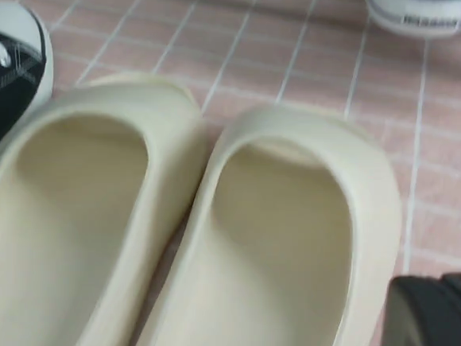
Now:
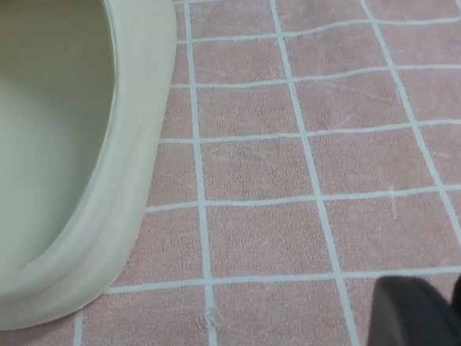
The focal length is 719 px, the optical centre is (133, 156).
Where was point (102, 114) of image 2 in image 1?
[320, 315]
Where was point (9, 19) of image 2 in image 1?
[253, 187]
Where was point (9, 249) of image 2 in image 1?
out of view
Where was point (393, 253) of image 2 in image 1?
out of view
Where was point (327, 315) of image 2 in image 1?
out of view
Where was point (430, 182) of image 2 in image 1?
out of view
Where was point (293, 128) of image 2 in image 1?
out of view
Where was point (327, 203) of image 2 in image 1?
out of view
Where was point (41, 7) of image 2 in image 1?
[282, 182]
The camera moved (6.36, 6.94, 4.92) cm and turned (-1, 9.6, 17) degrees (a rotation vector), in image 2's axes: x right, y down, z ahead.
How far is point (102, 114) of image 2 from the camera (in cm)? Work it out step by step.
In image 1: (320, 315)
Lens distortion: small
Without the rotation = (320, 315) rotated by (1, -9.6, -17) degrees = (232, 255)
Disparity in y = 255 - 114 = 141 px
Pixels from centre = 255 - 156 = 99 px
Depth = (focal length · move down - pixels from centre · move ahead) / disparity = (719 · 6.94 - 99 · 4.92) / 141 = (4989.86 - 487.08) / 141 = 4502.78 / 141 = 31.9 cm
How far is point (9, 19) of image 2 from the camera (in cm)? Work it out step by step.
In image 1: (253, 187)
Lens distortion: small
Without the rotation = (253, 187) rotated by (1, -9.6, -17) degrees = (135, 156)
Disparity in y = 156 - 19 = 137 px
Pixels from centre = 156 - 156 = 0 px
Depth = (focal length · move down - pixels from centre · move ahead) / disparity = (719 · 6.94 - 0 · 4.92) / 137 = (4989.86 - 0) / 137 = 4989.86 / 137 = 36.4 cm
